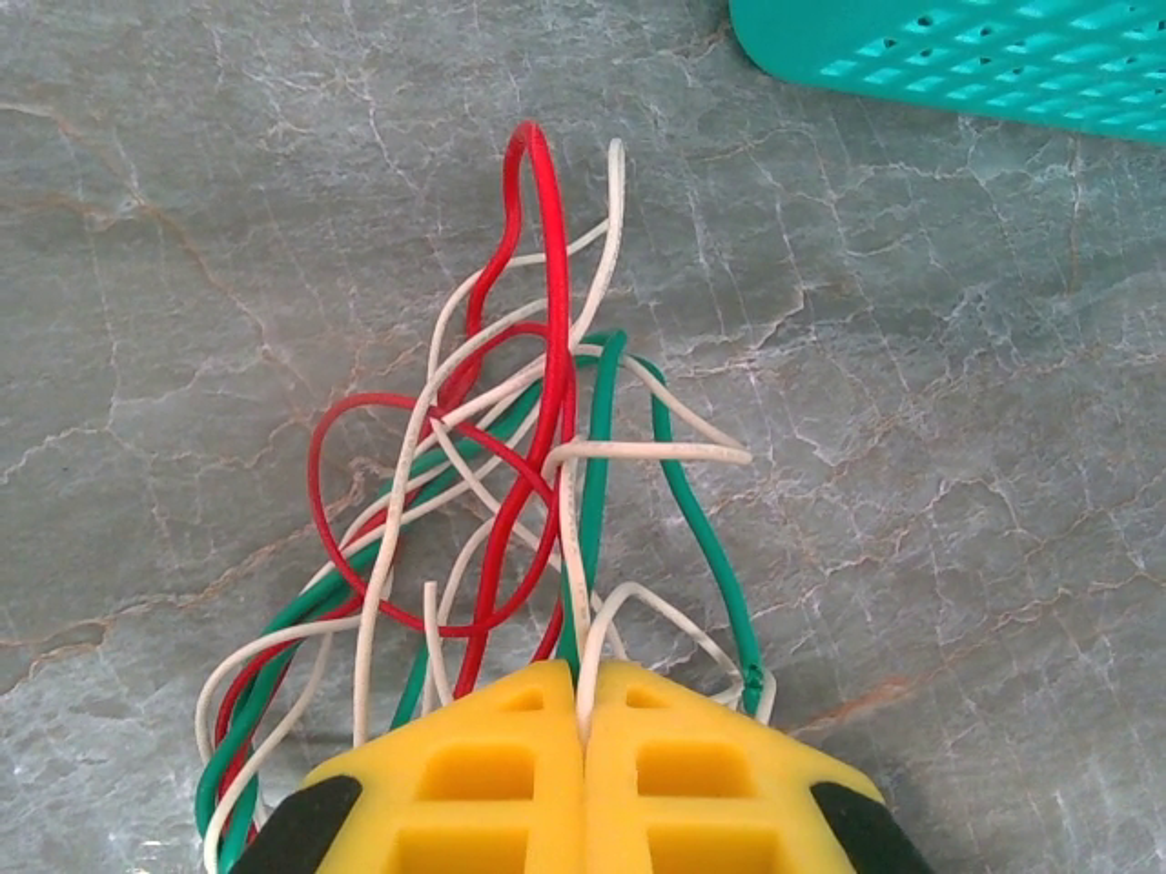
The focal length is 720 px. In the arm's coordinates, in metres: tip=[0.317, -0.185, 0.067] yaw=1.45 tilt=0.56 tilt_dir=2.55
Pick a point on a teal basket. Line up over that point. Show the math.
Teal basket: at (1079, 64)
Going straight down, the gripper lands at: (511, 619)
Gap right in the picture ≈ 0.098 m
Gap up in the picture ≈ 0.104 m
Picture right, in the arm's axes = (cos(yaw), sin(yaw)) = (cos(1.45), sin(1.45)) = (0.121, 0.993)
Picture up, in the arm's axes = (-sin(yaw), cos(yaw)) = (-0.993, 0.121)
Move = gap right * picture right + gap up * picture up = 0.098 * (0.121, 0.993) + 0.104 * (-0.993, 0.121) = (-0.091, 0.110) m
Target = tip + move = (0.317, -0.185) + (-0.091, 0.110) = (0.226, -0.075) m
Distance to move = sqrt((-0.091)^2 + 0.110^2) = 0.143 m
Lined up already (within 0.02 m)? 0.143 >= 0.02, so no
